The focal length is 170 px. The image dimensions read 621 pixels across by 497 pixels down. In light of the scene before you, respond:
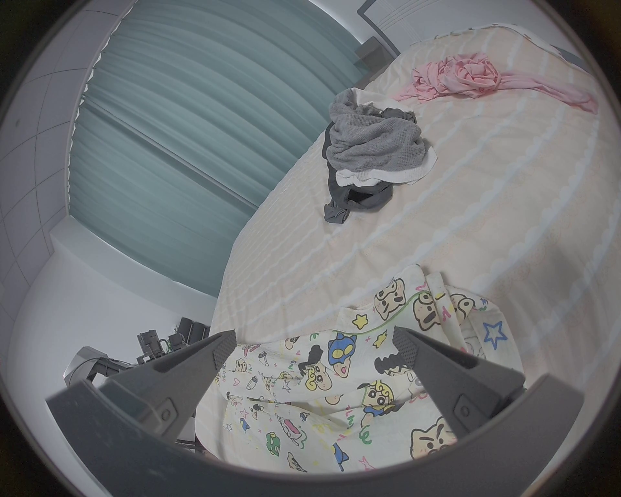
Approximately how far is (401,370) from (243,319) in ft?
1.705

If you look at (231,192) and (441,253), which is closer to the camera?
(441,253)

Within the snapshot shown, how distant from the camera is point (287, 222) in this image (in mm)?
629

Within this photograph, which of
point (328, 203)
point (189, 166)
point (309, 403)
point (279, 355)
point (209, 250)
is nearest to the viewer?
point (309, 403)

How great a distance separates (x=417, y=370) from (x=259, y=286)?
53.1 centimetres

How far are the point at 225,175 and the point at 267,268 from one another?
1184mm

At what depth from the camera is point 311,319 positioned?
29.1 cm

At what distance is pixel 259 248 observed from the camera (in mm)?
741

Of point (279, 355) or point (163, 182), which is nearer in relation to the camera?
point (279, 355)

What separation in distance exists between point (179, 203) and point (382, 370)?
1893 millimetres

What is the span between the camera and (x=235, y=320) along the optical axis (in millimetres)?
578

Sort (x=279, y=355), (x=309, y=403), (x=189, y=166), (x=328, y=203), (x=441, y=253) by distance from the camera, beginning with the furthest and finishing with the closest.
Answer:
(x=189, y=166) → (x=328, y=203) → (x=279, y=355) → (x=309, y=403) → (x=441, y=253)

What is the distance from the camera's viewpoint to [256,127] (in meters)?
1.111

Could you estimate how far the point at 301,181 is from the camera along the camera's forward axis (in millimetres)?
749

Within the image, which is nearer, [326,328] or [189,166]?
[326,328]

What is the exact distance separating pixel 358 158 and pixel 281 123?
1.183m

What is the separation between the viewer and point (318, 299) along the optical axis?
11.95 inches

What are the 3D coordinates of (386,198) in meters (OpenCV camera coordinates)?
(0.137, -0.089, 0.279)

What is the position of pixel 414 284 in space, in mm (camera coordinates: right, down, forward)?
(105, 36, 151)

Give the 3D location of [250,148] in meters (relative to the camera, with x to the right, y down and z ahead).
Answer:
(-0.493, -0.825, 1.204)

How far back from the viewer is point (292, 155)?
1.302m

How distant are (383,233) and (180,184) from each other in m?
1.731

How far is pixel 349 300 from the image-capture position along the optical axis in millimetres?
250
